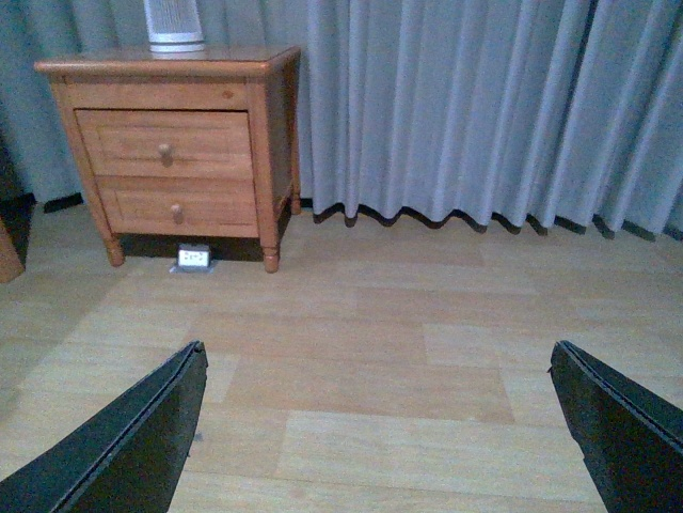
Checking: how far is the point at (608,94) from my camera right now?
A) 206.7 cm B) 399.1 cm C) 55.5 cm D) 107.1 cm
D

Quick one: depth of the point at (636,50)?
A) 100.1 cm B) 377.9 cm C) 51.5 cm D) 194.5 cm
A

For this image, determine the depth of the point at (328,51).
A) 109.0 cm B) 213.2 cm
A

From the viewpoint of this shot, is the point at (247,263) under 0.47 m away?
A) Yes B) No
B

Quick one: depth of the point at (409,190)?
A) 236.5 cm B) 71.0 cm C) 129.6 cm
C

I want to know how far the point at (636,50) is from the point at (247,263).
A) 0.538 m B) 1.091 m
B

